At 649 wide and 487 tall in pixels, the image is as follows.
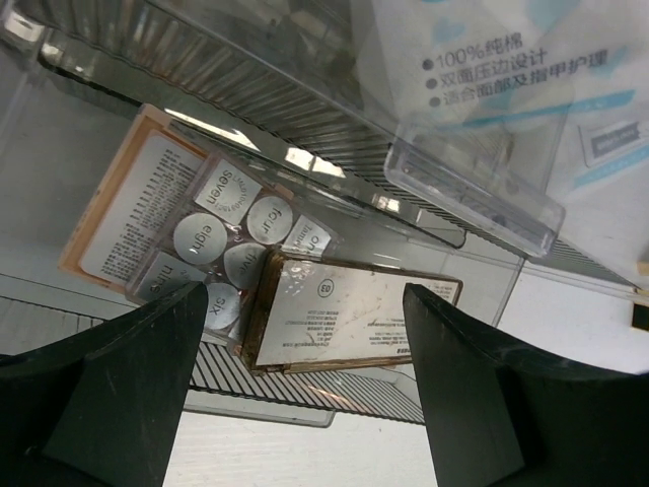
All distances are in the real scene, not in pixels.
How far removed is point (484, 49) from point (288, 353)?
0.426 feet

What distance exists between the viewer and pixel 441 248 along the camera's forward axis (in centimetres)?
33.0

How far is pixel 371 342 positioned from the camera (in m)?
0.20

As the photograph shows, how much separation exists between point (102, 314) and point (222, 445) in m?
0.12

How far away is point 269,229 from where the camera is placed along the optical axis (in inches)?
6.50

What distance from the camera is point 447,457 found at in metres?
0.10

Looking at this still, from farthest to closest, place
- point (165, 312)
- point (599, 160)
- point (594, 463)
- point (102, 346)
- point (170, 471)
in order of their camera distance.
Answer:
point (170, 471)
point (599, 160)
point (165, 312)
point (102, 346)
point (594, 463)

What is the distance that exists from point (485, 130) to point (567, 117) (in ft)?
0.08

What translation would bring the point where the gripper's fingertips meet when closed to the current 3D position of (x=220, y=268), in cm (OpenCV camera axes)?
(-3.3, -0.8, 0.9)

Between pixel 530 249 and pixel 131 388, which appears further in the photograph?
pixel 530 249

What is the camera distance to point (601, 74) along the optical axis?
10.5 centimetres

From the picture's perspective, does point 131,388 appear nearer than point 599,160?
Yes

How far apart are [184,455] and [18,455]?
0.22 metres

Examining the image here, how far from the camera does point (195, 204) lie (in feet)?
0.49

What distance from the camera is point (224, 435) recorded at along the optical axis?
0.870ft

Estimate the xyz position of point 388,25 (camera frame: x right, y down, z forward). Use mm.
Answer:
(19, -59, 106)

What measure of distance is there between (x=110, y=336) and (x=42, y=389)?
0.03m

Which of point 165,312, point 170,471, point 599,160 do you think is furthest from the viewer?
point 170,471

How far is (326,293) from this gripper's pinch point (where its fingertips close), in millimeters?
25

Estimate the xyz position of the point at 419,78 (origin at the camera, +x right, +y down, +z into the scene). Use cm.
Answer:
(2.9, -4.8, 11.2)

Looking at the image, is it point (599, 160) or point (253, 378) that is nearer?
point (599, 160)

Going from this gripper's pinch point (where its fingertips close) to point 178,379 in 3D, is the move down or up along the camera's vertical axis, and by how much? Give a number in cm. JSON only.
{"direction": "down", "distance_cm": 2.5}

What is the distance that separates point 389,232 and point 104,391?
0.24m

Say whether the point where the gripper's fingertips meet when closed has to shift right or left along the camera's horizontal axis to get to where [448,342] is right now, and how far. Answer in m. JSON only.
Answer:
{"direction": "right", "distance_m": 0.038}

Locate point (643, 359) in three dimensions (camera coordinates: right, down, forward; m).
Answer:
(0.464, 0.159, 0.560)

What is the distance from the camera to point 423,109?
118mm

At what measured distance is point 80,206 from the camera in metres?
0.20
